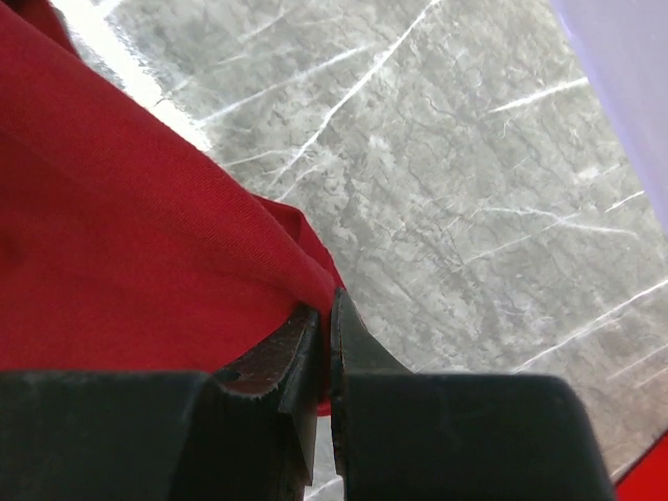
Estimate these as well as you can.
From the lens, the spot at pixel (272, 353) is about 88 mm away.
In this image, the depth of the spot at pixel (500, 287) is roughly 238 mm.
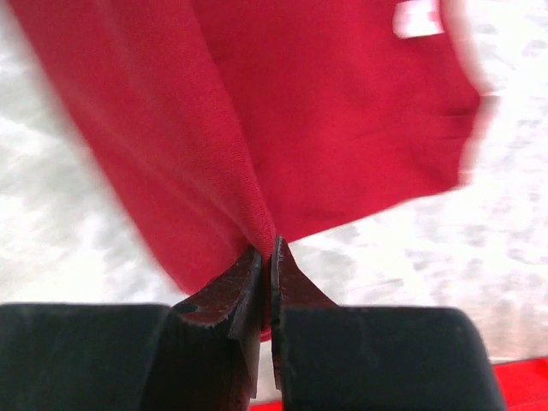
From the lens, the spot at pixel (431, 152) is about 283 mm away.
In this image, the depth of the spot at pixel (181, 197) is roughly 215 mm.
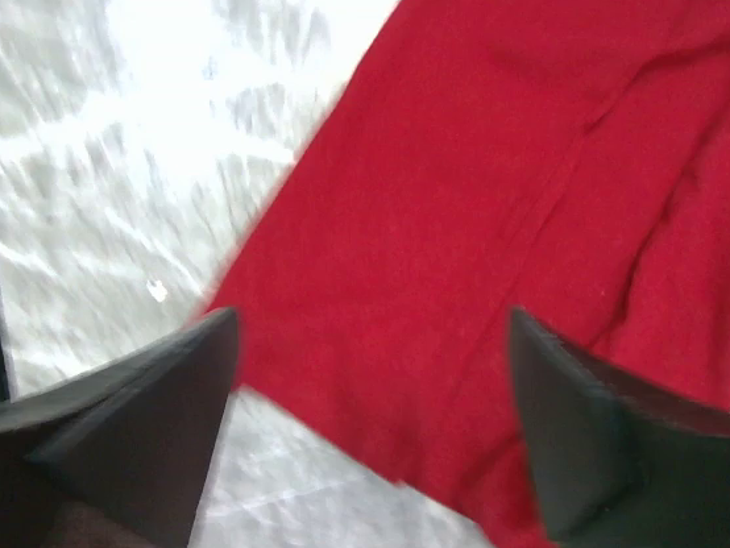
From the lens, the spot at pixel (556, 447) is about 100 mm away.
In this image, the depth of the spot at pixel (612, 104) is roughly 263 mm.
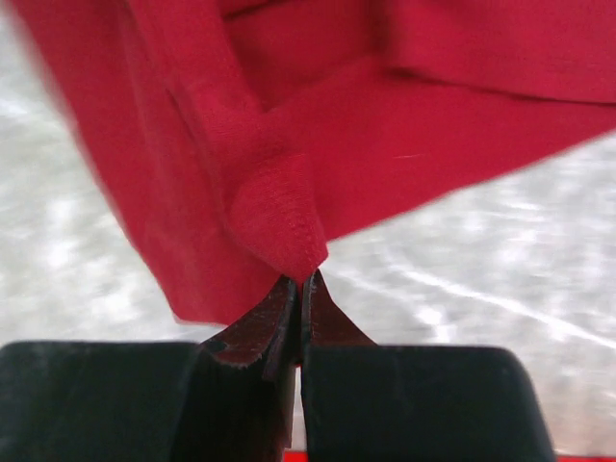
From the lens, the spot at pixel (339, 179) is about 228 mm away.
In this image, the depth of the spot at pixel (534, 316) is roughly 298 mm.
